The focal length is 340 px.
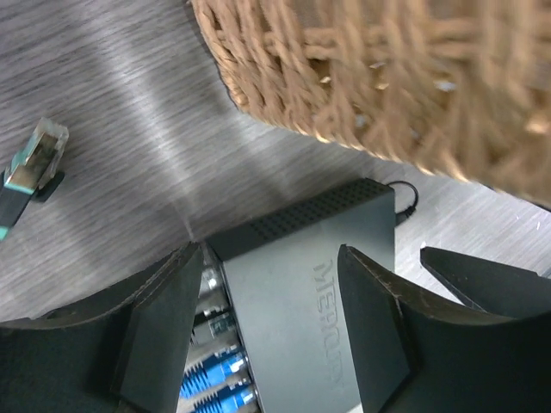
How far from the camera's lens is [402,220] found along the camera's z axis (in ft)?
0.66

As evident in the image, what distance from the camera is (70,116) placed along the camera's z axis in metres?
0.12

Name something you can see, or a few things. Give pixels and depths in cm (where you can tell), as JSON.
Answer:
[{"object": "switch", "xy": [310, 301], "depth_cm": 17.8}, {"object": "loose clear plug", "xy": [39, 155]}]

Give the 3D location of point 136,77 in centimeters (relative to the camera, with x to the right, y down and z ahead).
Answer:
(-5.2, -4.8, 12.5)

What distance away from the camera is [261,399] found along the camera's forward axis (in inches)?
7.39

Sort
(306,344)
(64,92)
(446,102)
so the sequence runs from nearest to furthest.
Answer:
1. (446,102)
2. (64,92)
3. (306,344)

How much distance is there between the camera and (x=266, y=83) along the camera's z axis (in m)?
0.11

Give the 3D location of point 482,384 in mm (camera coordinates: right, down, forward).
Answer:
(33, 28, 53)

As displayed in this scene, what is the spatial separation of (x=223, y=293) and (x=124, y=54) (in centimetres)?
11.2

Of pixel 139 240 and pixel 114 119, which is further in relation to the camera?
pixel 139 240

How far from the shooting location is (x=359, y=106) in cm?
8.3

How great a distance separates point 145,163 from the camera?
0.452ft

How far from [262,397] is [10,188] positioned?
0.16 metres

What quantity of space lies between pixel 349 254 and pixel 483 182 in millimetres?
71

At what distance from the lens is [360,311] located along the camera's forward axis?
0.365ft

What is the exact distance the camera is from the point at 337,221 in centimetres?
16.7

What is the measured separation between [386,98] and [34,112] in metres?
0.11

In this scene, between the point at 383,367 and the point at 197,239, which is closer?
the point at 383,367
